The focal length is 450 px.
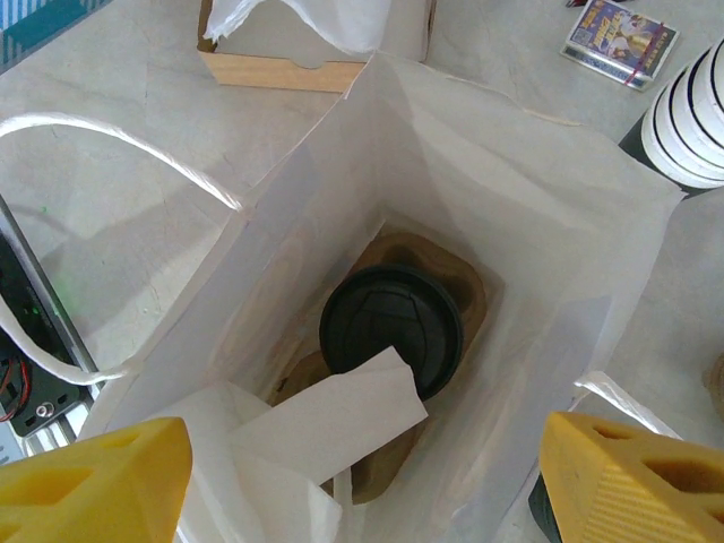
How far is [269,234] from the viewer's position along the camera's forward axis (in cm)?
18.0

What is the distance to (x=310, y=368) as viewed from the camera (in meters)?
0.361

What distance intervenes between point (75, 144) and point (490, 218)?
439mm

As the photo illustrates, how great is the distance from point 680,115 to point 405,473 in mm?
304

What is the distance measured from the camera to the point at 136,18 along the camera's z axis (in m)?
0.480

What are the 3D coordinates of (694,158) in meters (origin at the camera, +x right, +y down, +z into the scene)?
(0.217, -0.073, 0.283)

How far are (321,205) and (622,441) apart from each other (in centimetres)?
16.5

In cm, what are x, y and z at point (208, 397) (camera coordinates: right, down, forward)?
(-7.1, 5.9, 21.1)

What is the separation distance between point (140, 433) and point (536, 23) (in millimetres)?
508

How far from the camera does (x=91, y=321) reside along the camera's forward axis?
1.391ft

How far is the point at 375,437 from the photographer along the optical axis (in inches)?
9.20

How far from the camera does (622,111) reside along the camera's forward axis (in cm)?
42.0

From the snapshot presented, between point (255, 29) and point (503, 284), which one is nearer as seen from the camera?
point (503, 284)

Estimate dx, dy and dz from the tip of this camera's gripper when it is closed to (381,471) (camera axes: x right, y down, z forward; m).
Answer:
(0.018, 0.116, 0.245)

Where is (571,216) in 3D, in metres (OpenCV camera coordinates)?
(0.092, -0.024, 0.189)

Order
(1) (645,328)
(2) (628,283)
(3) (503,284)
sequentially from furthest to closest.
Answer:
(1) (645,328) > (3) (503,284) > (2) (628,283)

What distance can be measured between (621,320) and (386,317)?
141 millimetres

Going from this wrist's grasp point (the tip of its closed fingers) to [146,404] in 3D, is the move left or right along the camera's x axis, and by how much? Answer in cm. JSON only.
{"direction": "left", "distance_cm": 8.0}

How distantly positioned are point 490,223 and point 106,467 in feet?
0.713

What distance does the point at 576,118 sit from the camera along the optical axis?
16.64 inches

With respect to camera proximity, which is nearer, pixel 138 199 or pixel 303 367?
pixel 303 367

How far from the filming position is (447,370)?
0.849 feet

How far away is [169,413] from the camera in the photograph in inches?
7.21

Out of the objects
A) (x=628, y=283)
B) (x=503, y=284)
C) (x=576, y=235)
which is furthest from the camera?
(x=503, y=284)

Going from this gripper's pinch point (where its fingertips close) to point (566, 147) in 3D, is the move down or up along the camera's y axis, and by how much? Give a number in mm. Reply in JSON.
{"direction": "up", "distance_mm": 79}

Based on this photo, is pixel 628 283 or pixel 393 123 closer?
pixel 628 283

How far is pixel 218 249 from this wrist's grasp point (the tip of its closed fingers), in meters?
0.088
